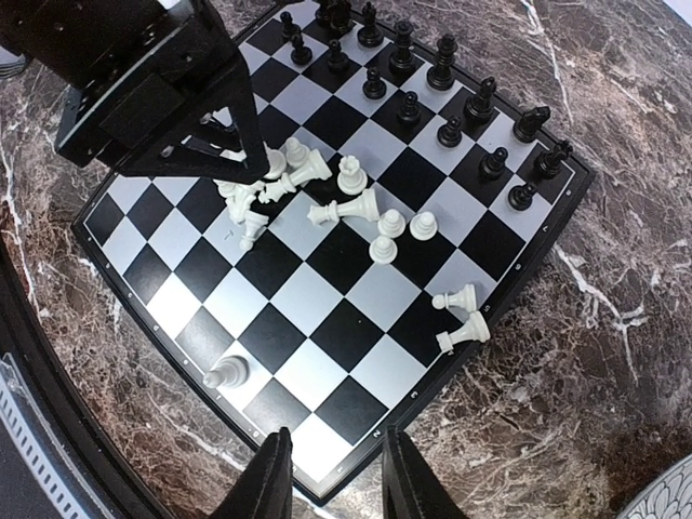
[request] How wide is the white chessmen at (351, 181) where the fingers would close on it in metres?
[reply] 0.016 m
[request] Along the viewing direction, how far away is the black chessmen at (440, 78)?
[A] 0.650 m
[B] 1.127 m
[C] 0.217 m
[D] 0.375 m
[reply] C
